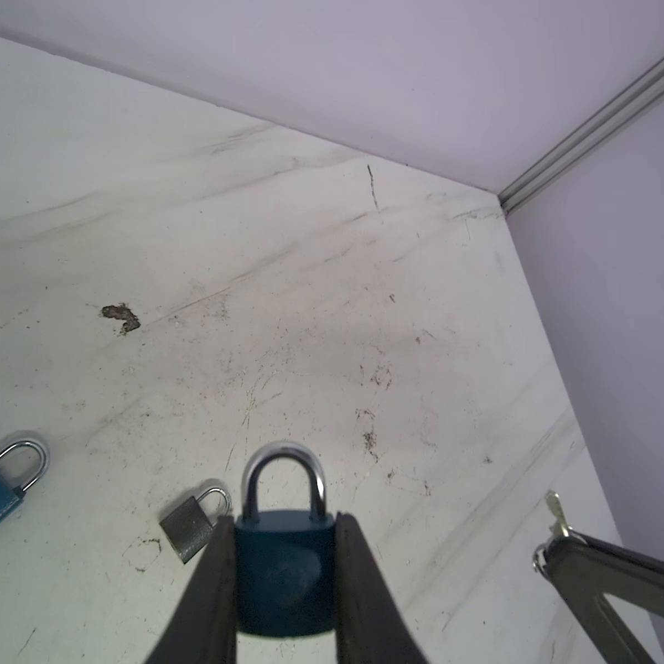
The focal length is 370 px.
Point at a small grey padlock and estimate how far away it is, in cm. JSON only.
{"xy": [188, 529], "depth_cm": 26.8}
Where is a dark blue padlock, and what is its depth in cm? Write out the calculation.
Position in the image: (284, 540)
Endpoints: (284, 441), (284, 636)
Apparent size = 636 - 441 = 195 px
True size ≈ 4.5 cm
Distance = focal length · true size / apparent size = 370 · 4.5 / 195 = 8.5 cm
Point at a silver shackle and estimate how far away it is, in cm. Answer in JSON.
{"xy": [284, 448], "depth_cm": 10.6}
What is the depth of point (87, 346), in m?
0.297
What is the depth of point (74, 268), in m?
0.316
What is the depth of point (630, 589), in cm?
13.1
